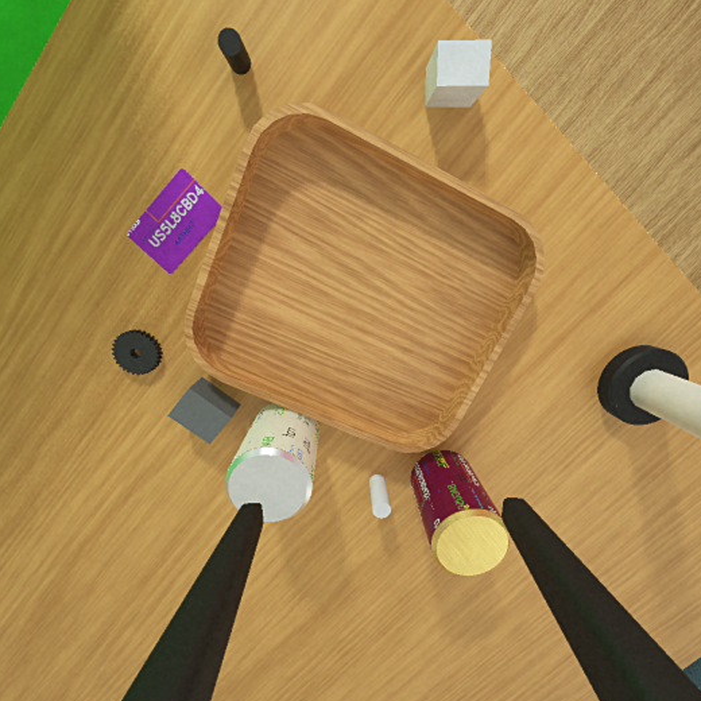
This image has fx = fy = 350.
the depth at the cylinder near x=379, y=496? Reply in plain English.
The depth at the cylinder near x=379, y=496 is 38.3 centimeters.
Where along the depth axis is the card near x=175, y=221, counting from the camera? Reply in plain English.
Along the camera's viewing axis, the card near x=175, y=221 is 34.5 centimeters out.
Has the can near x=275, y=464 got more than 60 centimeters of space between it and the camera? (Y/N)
N
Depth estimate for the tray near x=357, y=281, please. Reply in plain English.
The distance between the camera and the tray near x=357, y=281 comes out to 36.1 centimeters.
